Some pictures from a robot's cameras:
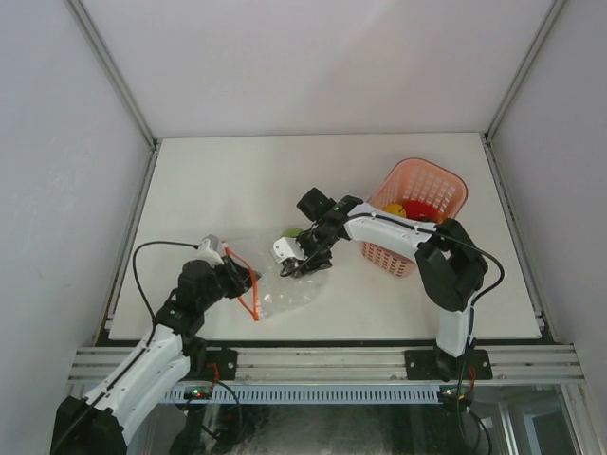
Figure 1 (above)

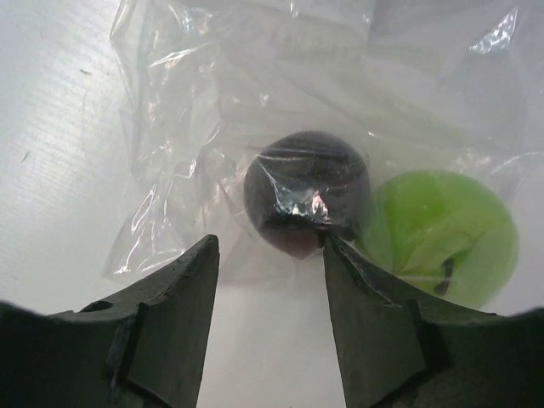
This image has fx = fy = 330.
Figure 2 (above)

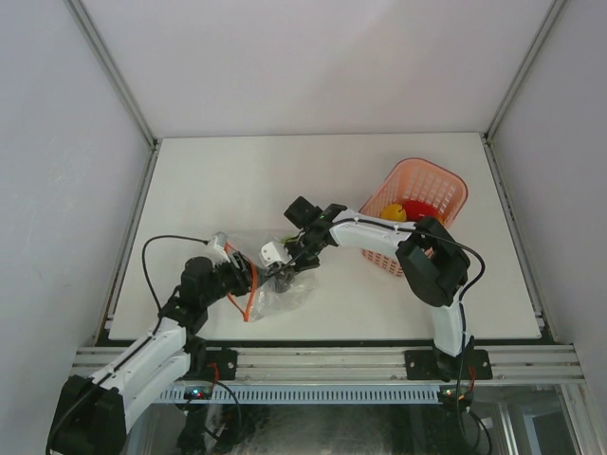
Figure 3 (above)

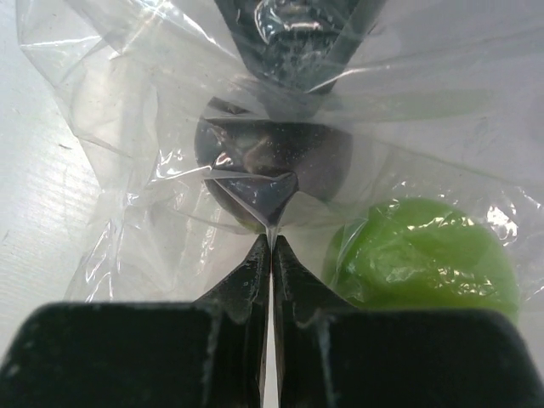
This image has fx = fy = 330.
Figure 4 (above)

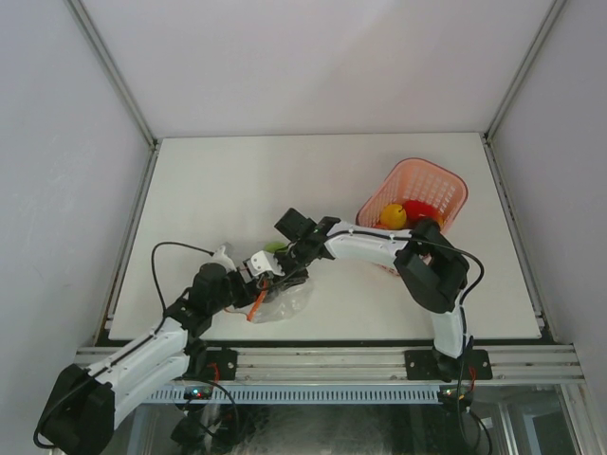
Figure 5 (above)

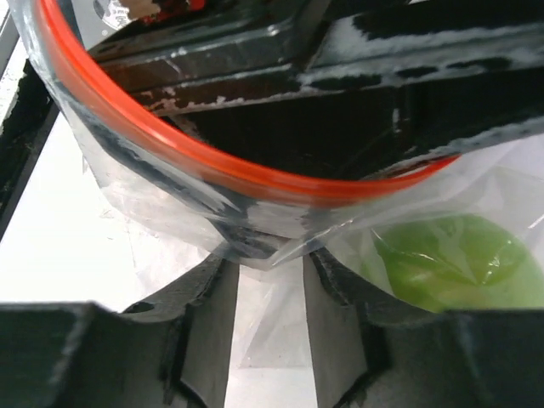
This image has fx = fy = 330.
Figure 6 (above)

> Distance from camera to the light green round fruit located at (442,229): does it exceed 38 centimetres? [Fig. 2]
No.
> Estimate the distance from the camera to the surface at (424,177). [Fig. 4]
17.7 centimetres.
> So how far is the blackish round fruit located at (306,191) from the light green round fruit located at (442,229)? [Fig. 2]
7.8 centimetres.
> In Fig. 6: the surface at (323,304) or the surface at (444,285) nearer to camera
The surface at (323,304).
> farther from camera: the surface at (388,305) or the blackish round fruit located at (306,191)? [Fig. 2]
The blackish round fruit located at (306,191).
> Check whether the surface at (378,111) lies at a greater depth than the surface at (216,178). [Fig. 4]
Yes.
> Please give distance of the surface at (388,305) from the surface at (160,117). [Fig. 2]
16.2 centimetres.
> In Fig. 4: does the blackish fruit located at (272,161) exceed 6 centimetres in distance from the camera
Yes.
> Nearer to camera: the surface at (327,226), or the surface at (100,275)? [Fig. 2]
The surface at (327,226).
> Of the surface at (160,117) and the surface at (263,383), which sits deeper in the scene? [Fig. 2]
The surface at (263,383).
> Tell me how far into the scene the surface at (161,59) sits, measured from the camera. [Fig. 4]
16.0 centimetres.
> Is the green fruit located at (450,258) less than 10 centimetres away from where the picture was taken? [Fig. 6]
No.
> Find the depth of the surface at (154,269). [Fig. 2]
21.0 centimetres.
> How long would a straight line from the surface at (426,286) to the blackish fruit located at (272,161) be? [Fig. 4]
9.7 centimetres.
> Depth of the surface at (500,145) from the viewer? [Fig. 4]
18.2 centimetres.
